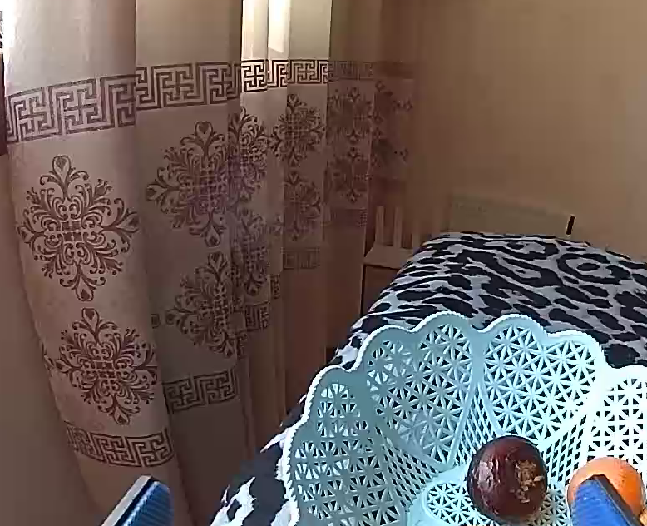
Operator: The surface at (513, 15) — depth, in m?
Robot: 1.413 m
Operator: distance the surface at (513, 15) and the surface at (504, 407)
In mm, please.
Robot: 1529 mm
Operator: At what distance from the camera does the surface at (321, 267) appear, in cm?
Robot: 115.9 cm
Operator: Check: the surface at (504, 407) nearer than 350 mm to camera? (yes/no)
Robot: Yes
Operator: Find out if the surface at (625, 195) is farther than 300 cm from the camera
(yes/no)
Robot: No
